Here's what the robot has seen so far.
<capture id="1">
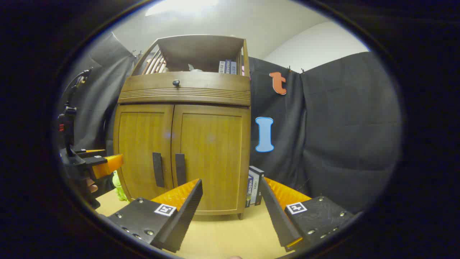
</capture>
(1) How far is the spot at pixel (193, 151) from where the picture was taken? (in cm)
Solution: 34.7 centimetres
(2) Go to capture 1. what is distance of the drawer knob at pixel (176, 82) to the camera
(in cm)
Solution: 30.9 centimetres
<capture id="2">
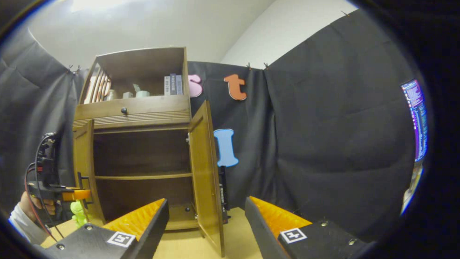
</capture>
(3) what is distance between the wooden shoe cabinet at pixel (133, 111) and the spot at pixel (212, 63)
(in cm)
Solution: 106.0 centimetres
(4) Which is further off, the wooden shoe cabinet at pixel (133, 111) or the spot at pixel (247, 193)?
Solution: The spot at pixel (247, 193)
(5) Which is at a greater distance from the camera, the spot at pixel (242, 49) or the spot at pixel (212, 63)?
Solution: The spot at pixel (242, 49)
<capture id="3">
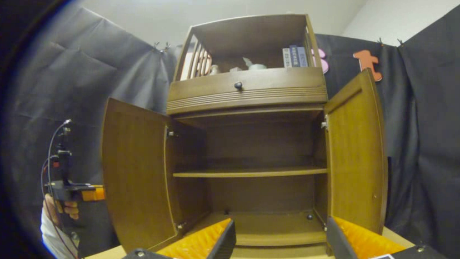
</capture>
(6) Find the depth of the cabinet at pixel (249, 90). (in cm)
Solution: 56.2 centimetres
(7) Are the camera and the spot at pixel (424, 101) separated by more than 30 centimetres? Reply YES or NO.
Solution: YES
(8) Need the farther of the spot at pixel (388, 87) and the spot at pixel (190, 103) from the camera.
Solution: The spot at pixel (388, 87)
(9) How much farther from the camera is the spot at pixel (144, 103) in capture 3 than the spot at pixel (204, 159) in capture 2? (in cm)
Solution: 58.3 centimetres
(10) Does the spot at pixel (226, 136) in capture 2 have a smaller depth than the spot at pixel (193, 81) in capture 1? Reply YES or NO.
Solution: NO
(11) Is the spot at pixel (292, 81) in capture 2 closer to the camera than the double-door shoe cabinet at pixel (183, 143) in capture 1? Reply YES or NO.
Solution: NO
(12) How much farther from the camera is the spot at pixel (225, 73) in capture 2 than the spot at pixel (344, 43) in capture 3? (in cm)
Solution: 35.8 centimetres
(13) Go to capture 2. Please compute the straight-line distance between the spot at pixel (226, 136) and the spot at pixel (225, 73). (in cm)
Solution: 70.5 centimetres
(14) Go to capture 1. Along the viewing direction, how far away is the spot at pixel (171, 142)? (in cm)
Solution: 33.9 centimetres
